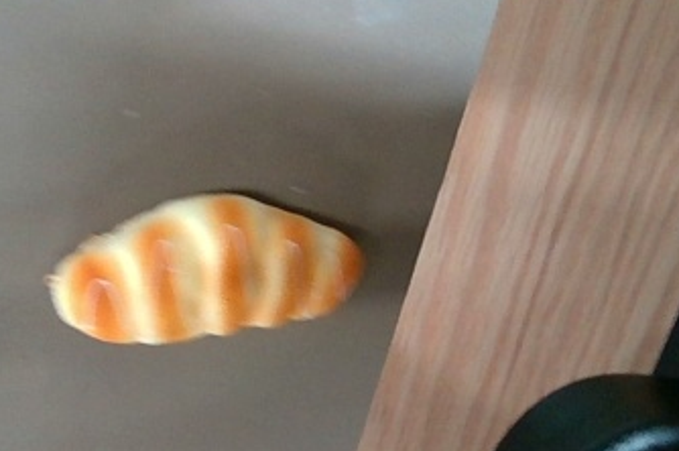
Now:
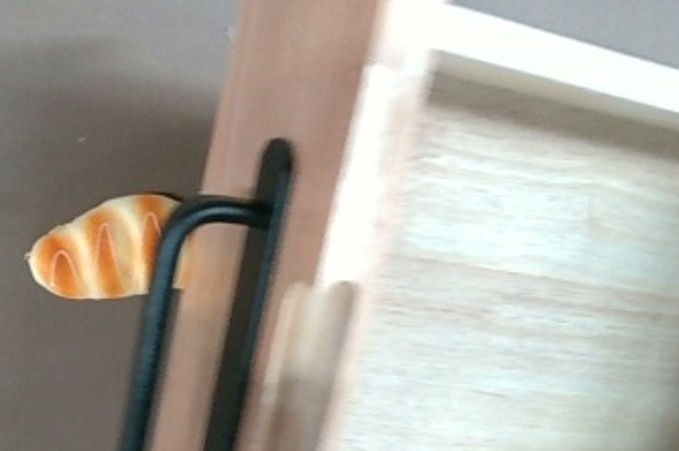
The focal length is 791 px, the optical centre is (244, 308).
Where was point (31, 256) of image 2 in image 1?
[55, 282]
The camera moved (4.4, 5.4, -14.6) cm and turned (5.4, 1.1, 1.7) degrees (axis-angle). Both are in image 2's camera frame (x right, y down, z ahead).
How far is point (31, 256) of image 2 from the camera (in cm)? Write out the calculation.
Match in image 1: (55, 282)
Lens distortion: small
With the camera's turn undone = (55, 282) rotated by (-5.4, -1.1, -1.7) degrees = (39, 363)
Shift in y = 363 − 256 = 107 px
Pixels from centre = 363 − 308 = 55 px
Depth = (focal length × move down − pixels from centre × move ahead) ÷ shift = (791 × 5.4 − 55 × (-14.6)) ÷ 107 = (4271.4 − (-803)) ÷ 107 = 5074.4 ÷ 107 = 47.4 cm
